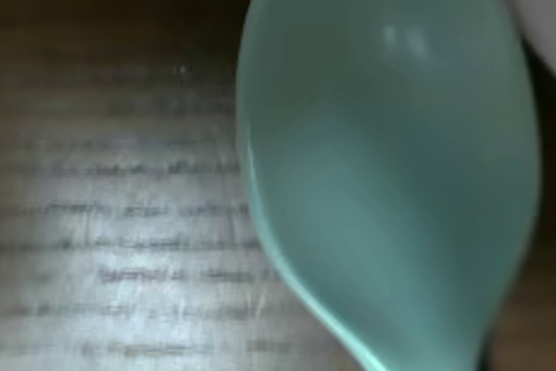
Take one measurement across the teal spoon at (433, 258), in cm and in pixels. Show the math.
Physical size ~ 2.9 cm
Endpoints: (273, 258), (521, 258)
Apparent size = 521 - 273 = 248 px
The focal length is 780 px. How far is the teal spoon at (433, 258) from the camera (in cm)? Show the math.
Depth = focal length * physical size / apparent size = 780 * 2.9 / 248 = 9.1 cm
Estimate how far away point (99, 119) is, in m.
0.096
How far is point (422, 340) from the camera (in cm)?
9.7
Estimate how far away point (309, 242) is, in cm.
9.2
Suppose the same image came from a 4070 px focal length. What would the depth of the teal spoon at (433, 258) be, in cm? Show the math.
Depth = focal length * physical size / apparent size = 4070 * 2.9 / 248 = 47.6 cm
